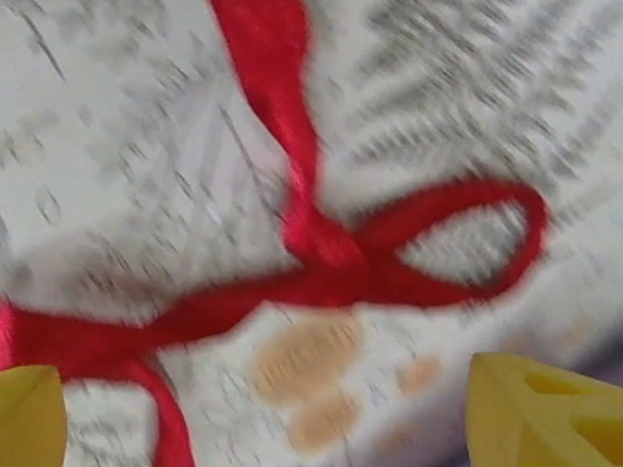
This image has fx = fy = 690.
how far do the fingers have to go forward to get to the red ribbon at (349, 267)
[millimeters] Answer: 86 mm or so.
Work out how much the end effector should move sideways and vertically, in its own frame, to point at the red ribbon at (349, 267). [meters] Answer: You'd move 0.026 m right and 0.042 m down.
